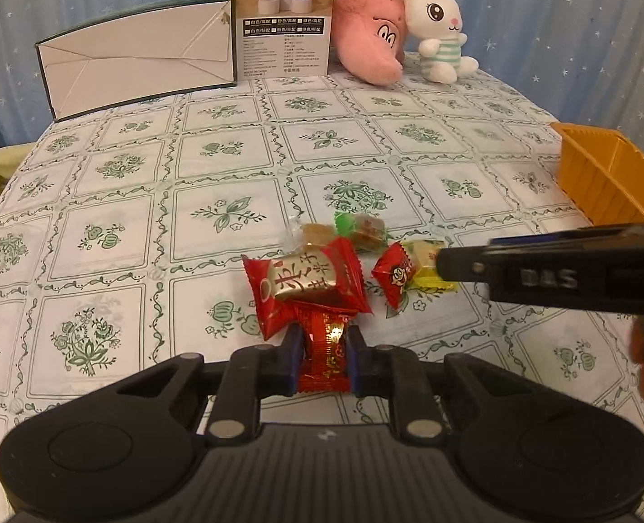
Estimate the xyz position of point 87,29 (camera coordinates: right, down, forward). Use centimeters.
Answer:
(-29.5, -28.5, 26.8)

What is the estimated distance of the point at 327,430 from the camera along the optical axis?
2.44 inches

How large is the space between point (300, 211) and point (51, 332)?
7.82 inches

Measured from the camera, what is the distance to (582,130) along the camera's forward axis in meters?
0.285

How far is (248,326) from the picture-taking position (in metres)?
0.184

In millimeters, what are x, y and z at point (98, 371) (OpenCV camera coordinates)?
(-127, 63, 154)

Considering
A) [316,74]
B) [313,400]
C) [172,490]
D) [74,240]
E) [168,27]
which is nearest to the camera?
[172,490]

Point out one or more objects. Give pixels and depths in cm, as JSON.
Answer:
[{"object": "orange bin", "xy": [606, 181], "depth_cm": 23.0}, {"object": "small red candy packet", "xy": [324, 353], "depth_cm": 14.1}, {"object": "tabletop", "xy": [226, 159], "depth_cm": 28.1}]

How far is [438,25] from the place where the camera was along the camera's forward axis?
0.389 m

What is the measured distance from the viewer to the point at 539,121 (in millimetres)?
423

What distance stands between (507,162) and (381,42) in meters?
0.247

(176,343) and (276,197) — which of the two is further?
(276,197)

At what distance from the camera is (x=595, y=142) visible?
30.4 centimetres

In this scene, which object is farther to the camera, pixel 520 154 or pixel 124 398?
pixel 520 154

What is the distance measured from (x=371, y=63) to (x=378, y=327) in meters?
0.370

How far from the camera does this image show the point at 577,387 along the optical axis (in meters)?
0.163

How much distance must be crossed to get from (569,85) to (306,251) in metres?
0.995

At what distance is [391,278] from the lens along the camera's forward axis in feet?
0.621
